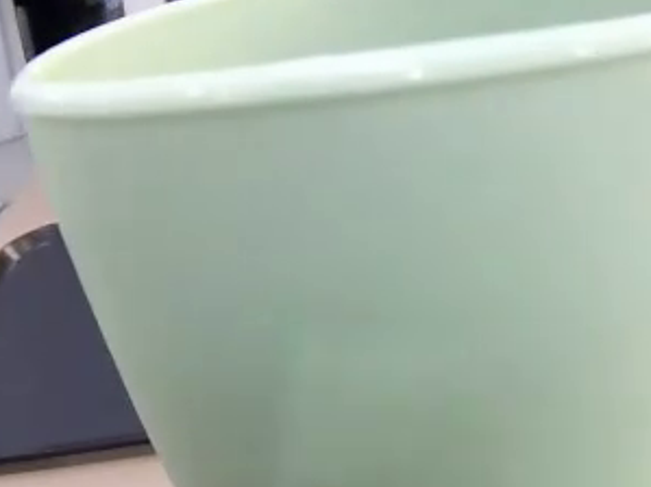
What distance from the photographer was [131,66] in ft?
0.34

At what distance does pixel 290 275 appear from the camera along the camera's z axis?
5.8cm

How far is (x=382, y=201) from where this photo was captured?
54mm

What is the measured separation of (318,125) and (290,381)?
2.3 centimetres

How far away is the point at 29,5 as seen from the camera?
361.8cm

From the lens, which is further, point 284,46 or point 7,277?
point 7,277

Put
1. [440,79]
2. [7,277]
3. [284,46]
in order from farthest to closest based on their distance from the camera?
[7,277], [284,46], [440,79]

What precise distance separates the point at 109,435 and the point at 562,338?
44.1 centimetres

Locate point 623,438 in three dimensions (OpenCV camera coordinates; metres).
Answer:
(0.027, 0.018, 0.068)

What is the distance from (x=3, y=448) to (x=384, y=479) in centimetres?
45.7

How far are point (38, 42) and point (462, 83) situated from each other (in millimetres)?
4048

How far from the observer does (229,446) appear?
7.1cm

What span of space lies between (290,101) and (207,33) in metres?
0.07

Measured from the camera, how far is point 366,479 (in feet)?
0.22

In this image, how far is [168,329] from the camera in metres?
0.07

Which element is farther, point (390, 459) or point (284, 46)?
point (284, 46)

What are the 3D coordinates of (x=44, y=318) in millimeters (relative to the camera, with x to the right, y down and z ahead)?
(-225, 56, 604)

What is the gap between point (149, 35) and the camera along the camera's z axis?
4.13 inches

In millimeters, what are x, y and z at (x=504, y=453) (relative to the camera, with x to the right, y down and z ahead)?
(15, 18, 65)

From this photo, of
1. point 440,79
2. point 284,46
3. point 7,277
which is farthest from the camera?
point 7,277

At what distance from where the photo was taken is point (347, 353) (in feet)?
0.20
